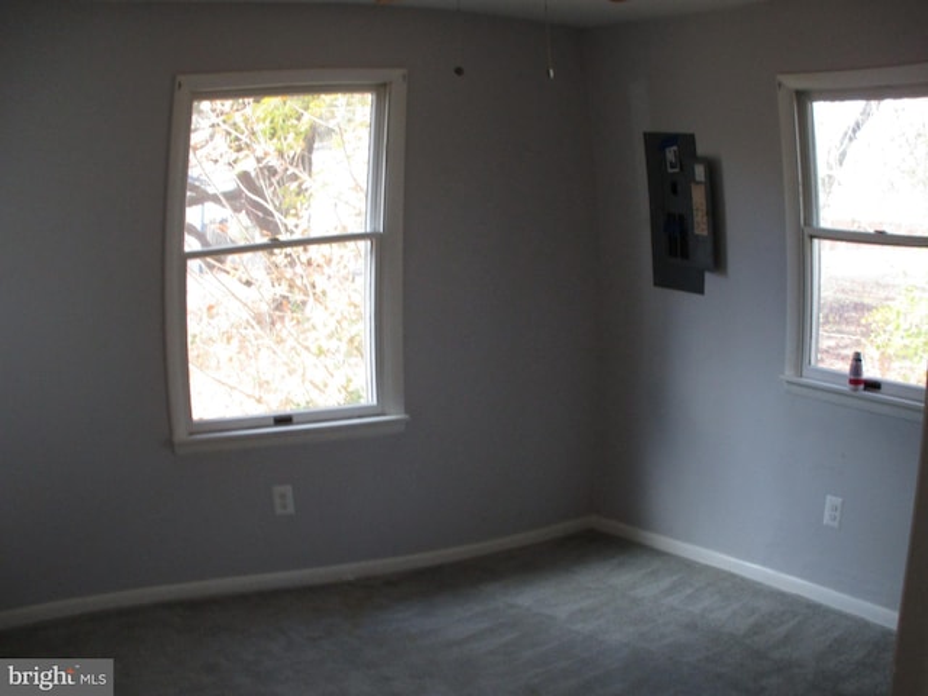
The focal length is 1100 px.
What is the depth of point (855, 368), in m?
4.105
